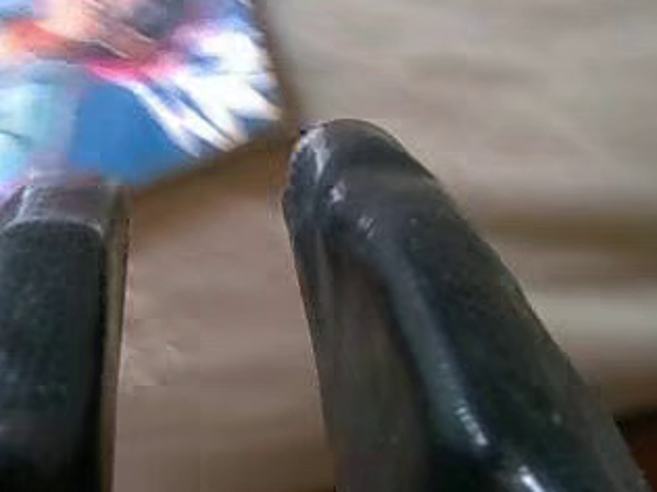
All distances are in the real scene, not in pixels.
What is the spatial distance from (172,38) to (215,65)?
0.047 feet

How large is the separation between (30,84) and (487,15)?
12.0 cm

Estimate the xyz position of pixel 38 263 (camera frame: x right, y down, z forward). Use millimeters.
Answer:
(-23, 1, 64)

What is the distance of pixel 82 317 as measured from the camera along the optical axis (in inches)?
2.39

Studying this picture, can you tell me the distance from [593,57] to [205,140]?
98mm

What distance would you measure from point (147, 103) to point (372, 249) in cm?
15.8

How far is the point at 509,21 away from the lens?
0.719 feet

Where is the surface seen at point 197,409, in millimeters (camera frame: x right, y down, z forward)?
(-35, 43, 214)

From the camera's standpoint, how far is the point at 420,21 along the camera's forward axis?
220 mm

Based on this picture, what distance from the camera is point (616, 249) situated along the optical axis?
21.6 cm

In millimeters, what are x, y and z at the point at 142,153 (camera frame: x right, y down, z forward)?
(-49, -24, 212)

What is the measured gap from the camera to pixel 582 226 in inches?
8.43

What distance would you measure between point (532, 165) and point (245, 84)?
75 millimetres

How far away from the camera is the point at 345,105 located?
216 mm

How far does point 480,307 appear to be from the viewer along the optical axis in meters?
0.07

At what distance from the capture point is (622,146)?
0.21 meters

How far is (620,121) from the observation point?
21.4cm
